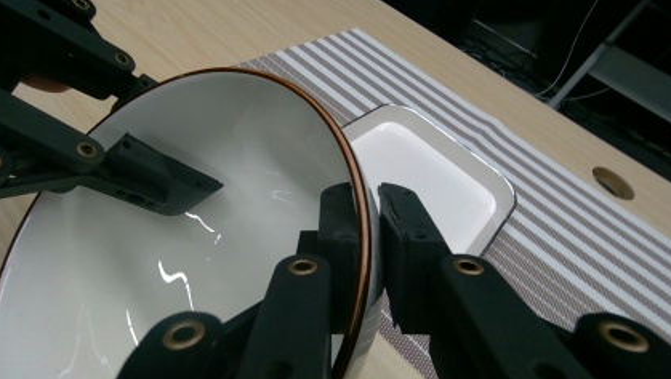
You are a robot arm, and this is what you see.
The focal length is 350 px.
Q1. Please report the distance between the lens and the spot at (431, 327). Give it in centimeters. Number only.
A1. 7.4

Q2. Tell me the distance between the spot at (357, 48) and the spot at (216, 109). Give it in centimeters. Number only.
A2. 35.7

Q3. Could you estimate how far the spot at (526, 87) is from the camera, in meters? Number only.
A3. 2.023

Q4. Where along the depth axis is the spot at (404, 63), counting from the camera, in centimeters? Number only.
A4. 44.9

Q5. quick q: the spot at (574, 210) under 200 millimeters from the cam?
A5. No

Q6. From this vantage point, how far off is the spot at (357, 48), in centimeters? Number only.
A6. 43.9

